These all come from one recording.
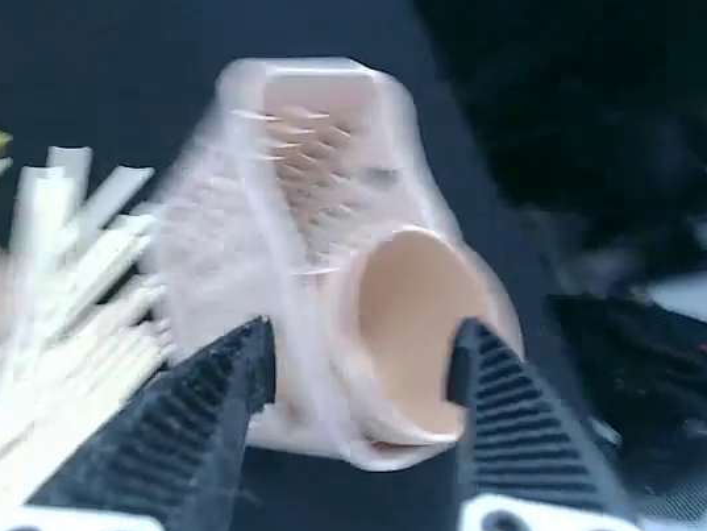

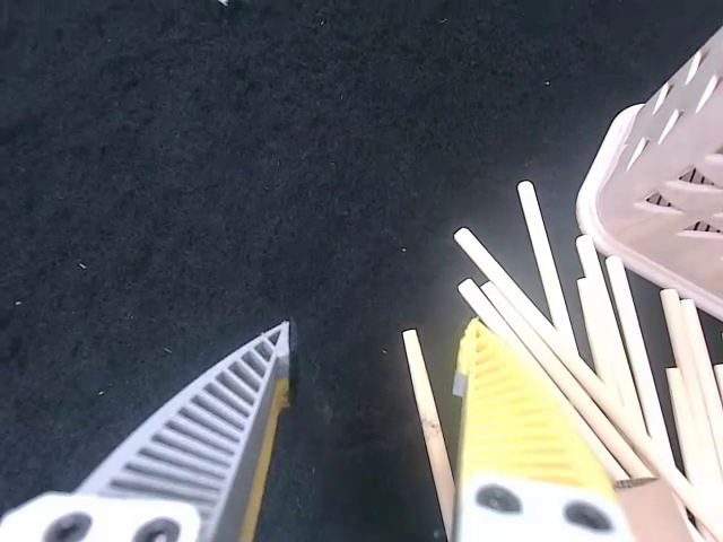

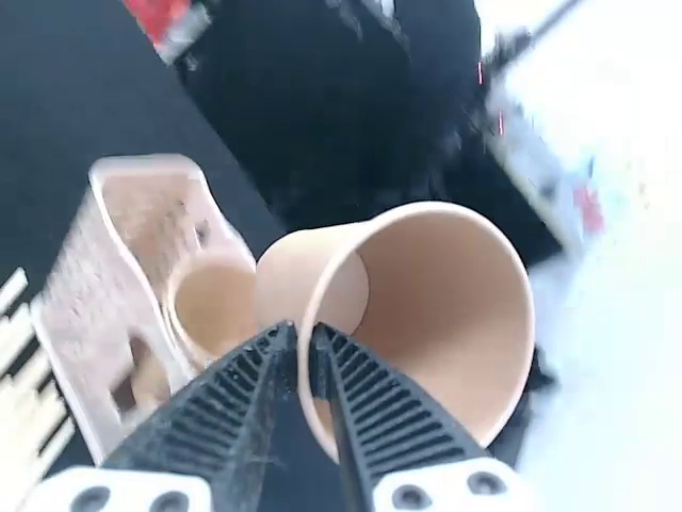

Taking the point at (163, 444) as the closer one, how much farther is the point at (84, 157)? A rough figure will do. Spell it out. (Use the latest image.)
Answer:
Thirty-five centimetres.
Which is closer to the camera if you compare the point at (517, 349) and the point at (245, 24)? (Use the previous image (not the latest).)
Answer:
The point at (517, 349).
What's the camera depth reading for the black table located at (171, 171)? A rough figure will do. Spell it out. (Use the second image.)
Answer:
Nineteen centimetres.
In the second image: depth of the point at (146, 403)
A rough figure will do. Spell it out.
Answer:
Sixteen centimetres.
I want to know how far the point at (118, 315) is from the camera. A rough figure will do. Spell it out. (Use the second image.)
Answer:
Seventeen centimetres.
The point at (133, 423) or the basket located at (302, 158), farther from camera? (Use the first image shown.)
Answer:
The basket located at (302, 158).
